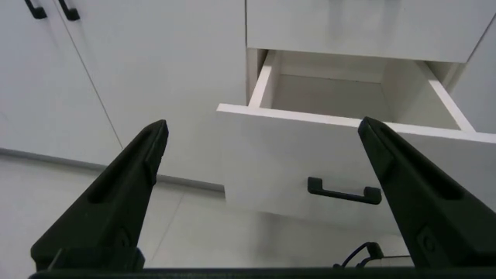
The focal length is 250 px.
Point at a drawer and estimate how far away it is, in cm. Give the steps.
Pixel: (407, 29)
Edge pixels: (247, 31), (483, 31)
Size in pixels = 483 - 247 = 236 px
True size ≈ 37.9 cm
Distance = focal length * true size / size in pixels = 250 * 37.9 / 236 = 40.1 cm
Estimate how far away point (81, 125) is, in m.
0.73
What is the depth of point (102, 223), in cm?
7.1
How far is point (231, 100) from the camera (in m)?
0.57
